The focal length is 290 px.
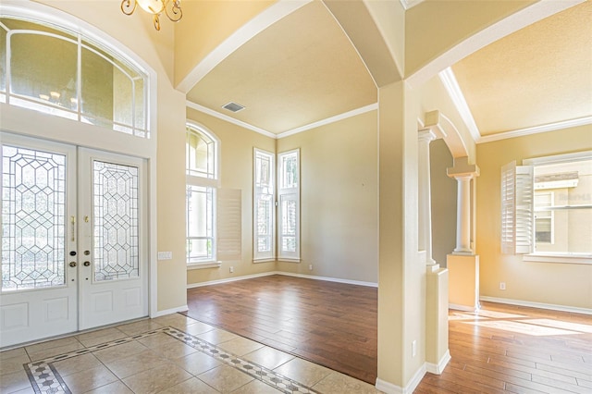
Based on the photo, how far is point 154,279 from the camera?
421cm

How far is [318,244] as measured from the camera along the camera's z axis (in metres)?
7.09

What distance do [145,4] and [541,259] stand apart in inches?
269

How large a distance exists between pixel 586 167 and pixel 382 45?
16.8 ft

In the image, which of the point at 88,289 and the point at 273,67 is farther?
the point at 273,67

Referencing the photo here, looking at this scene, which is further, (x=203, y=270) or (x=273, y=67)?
(x=203, y=270)

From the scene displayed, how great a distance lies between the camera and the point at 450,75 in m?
3.56

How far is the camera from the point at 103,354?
300cm

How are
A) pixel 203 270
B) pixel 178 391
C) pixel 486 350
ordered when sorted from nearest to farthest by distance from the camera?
pixel 178 391 < pixel 486 350 < pixel 203 270

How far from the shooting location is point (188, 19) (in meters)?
4.29

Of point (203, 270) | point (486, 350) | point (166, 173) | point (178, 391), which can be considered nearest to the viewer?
point (178, 391)

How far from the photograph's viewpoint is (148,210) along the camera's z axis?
423cm

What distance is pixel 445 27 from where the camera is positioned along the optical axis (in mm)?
2184

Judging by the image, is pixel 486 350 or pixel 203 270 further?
pixel 203 270

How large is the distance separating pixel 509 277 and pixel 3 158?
782 centimetres

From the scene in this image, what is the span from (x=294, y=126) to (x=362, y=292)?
4366 millimetres

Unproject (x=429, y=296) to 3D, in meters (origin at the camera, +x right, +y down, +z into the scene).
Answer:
(1.32, 0.98, 2.83)

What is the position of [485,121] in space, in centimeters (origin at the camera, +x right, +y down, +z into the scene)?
(333, -133, 505)

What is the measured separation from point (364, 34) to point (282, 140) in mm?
5951

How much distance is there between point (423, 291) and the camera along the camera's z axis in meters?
2.79

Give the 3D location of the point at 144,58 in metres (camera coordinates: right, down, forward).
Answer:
(-2.24, -2.05, 4.26)

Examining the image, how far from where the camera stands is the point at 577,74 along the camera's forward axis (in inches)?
137

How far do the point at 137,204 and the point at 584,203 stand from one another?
7214mm
